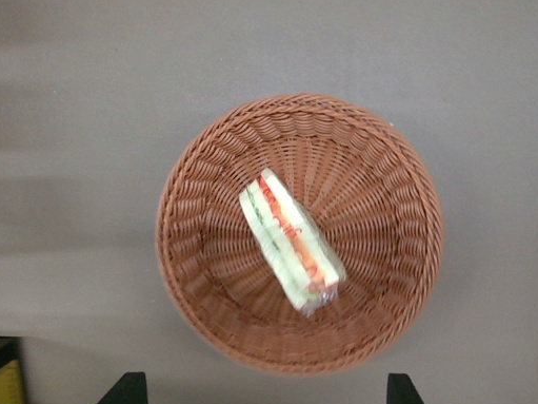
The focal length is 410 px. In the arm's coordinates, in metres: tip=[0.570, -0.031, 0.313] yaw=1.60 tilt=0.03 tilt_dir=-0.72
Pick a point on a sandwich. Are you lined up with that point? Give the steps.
Sandwich: pixel (290, 255)
Going straight down, the gripper lands at: (290, 264)
Error right in the image ≈ -0.001 m
Error up in the image ≈ 0.007 m
Image right, in the arm's axes = (cos(yaw), sin(yaw)) = (cos(1.60), sin(1.60)) = (-0.029, 1.000)
Image up, in the arm's axes = (-sin(yaw), cos(yaw)) = (-1.000, -0.029)
Move = error right * image right + error up * image up = -0.001 * (-0.029, 1.000) + 0.007 * (-1.000, -0.029) = (-0.007, -0.001) m
Goal = tip + move = (0.570, -0.031) + (-0.007, -0.001) = (0.563, -0.032) m
Distance to move = sqrt((-0.007)^2 + (-0.001)^2) = 0.007 m
Lined up (within 0.02 m)? 0.007 < 0.02, so yes
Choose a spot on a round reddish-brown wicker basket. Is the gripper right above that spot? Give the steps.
Round reddish-brown wicker basket: pixel (187, 253)
Going straight down, the gripper lands at: (290, 264)
Error right in the image ≈ -0.116 m
Error up in the image ≈ -0.006 m (measured parallel to the ground, though from here the point appears above the landing spot)
Image right, in the arm's axes = (cos(yaw), sin(yaw)) = (cos(1.60), sin(1.60)) = (-0.029, 1.000)
Image up, in the arm's axes = (-sin(yaw), cos(yaw)) = (-1.000, -0.029)
Move = error right * image right + error up * image up = -0.116 * (-0.029, 1.000) + (-0.006) * (-1.000, -0.029) = (0.009, -0.116) m
Goal = tip + move = (0.570, -0.031) + (0.009, -0.116) = (0.579, -0.147) m
Distance to move = sqrt(0.009^2 + (-0.116)^2) = 0.116 m
Lined up (within 0.02 m)? 0.116 >= 0.02, so no
